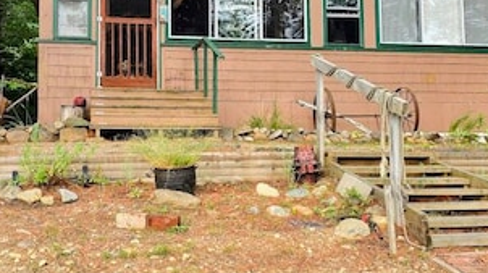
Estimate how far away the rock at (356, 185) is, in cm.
528.5
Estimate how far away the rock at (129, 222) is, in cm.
440.2
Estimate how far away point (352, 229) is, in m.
4.43
